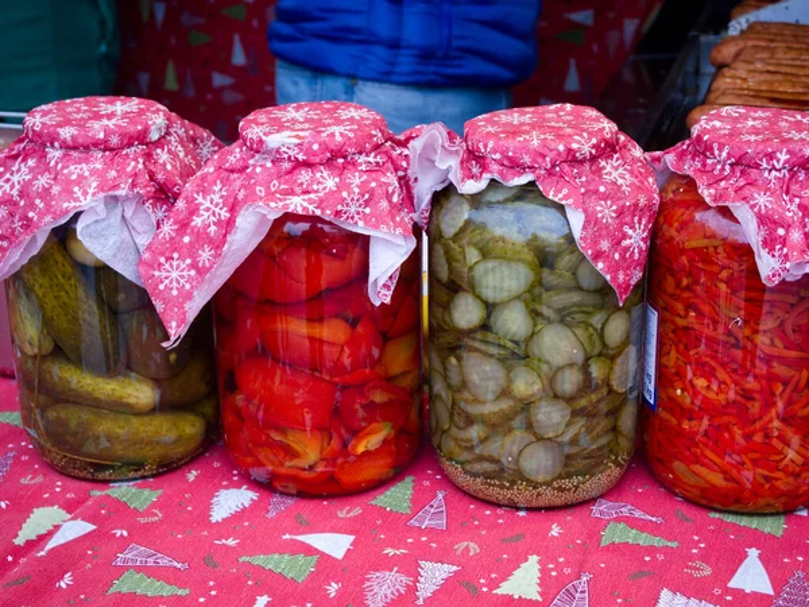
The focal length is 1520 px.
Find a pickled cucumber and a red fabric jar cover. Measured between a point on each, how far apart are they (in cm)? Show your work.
Pickled cucumber: pixel (123, 435), depth ≈ 111.5 cm
Red fabric jar cover: pixel (275, 186), depth ≈ 100.5 cm
Offset across the image ≈ 21.2 cm
Depth offset = 111.5 − 100.5 = 11.0 cm
Straight-line distance = √(offset across the image² + depth offset²) = √(21.2² + 11.0²) = 23.9 cm
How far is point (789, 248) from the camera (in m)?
0.967
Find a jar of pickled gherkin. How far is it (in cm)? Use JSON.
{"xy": [537, 305], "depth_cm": 102.8}
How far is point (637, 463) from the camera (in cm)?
114.7
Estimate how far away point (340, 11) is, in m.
1.404
